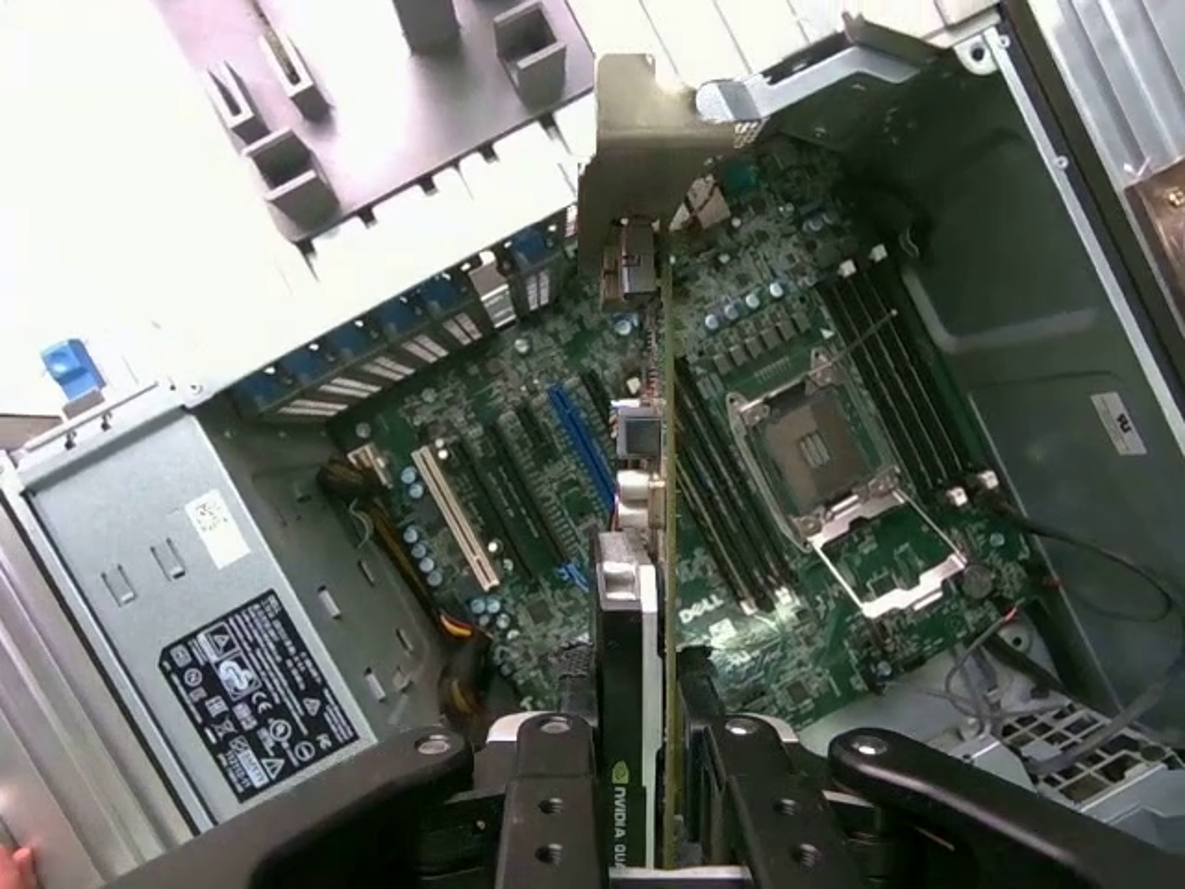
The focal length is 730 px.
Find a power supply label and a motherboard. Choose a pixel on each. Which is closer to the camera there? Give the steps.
Power supply label: at (245, 676), depth ≈ 26.5 cm
Motherboard: at (841, 556), depth ≈ 42.4 cm
Compare the depths: 26.5 < 42.4
Closer: power supply label
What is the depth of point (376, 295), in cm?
25.9
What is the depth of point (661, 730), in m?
0.13
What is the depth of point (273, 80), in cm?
41.3
